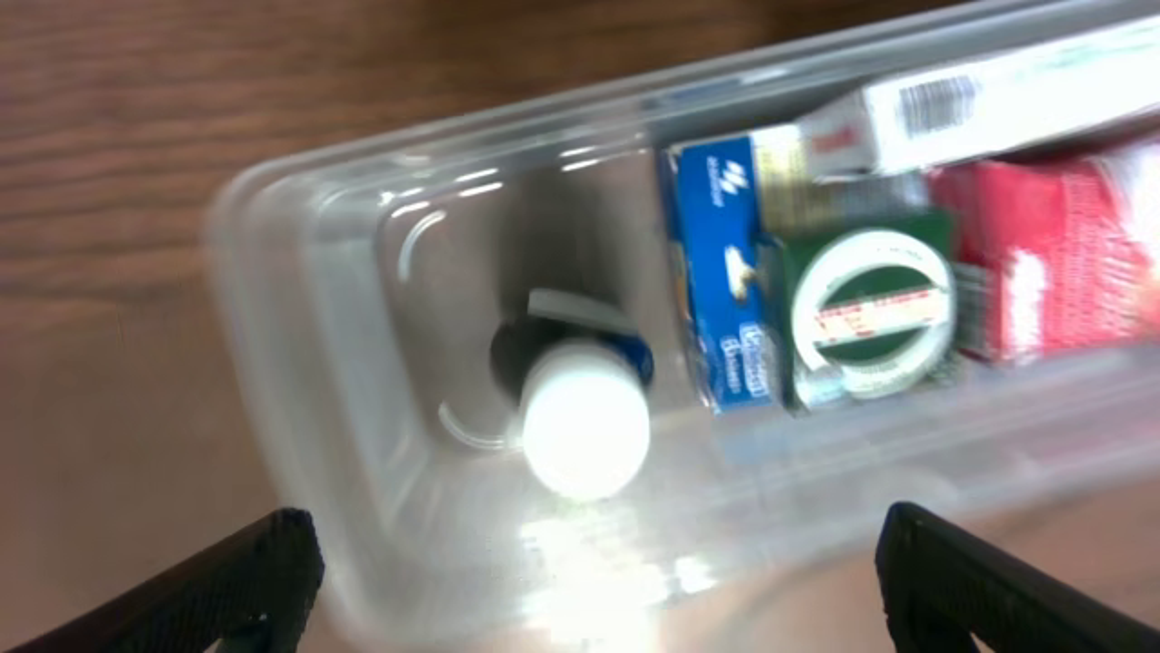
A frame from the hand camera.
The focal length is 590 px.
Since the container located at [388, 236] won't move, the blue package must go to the left in the image to meet it.
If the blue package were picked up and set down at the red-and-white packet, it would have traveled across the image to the right.
